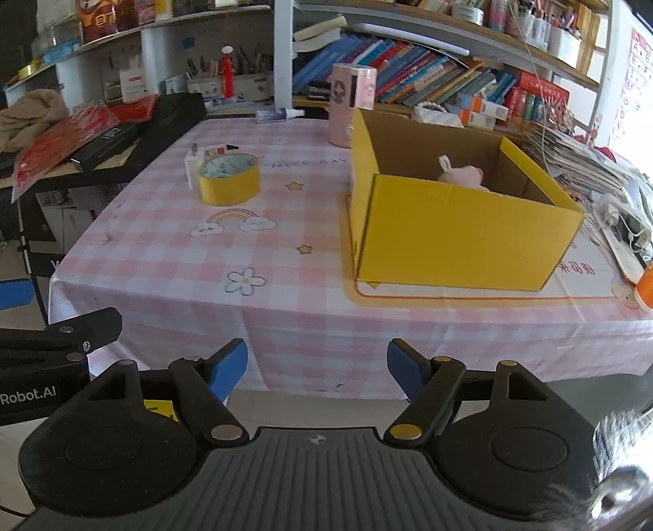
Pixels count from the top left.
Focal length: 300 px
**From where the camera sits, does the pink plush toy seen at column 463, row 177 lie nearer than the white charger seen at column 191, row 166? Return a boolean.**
true

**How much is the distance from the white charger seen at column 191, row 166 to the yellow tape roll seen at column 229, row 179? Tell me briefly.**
82 mm or so.

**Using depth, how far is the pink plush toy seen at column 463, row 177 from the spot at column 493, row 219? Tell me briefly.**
About 119 mm, straight-line.

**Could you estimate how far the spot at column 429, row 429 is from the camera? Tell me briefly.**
Around 56 mm.

